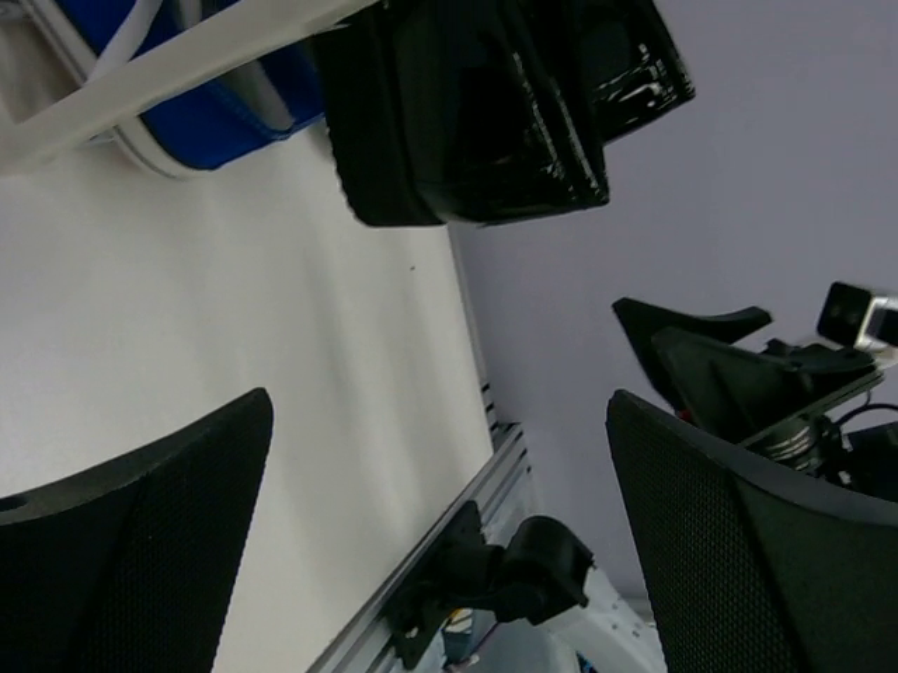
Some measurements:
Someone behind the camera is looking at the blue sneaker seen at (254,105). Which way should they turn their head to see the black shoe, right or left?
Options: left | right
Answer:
right
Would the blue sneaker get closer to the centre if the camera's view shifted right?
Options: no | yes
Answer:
no
